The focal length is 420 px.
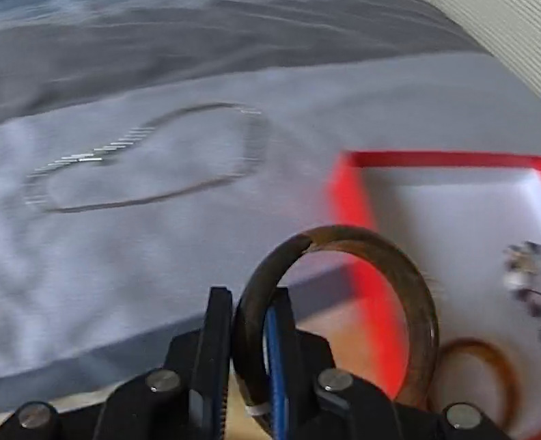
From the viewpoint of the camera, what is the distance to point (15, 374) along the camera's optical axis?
179 millimetres

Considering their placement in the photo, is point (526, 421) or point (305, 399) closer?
point (305, 399)

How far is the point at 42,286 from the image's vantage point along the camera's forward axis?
20.9cm

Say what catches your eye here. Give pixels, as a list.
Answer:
- necklace [154,159]

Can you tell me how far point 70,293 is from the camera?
0.693 feet

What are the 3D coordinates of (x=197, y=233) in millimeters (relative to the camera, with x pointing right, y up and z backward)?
(-44, -8, -250)

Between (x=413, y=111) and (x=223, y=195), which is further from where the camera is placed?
(x=413, y=111)

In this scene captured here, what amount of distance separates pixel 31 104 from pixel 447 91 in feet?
1.289

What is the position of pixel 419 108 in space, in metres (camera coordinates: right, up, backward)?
(0.140, 0.102, -0.365)

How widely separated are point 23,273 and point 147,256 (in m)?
0.075

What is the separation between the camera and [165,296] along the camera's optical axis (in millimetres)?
223

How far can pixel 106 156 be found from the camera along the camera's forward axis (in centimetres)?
26.6

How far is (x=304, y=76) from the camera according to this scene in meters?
0.356

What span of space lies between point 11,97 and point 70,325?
20.1cm

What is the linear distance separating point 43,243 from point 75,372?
3.18 inches

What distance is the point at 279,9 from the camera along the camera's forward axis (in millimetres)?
437

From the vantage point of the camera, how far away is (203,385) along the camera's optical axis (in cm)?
8.1

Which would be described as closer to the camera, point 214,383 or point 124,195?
point 214,383
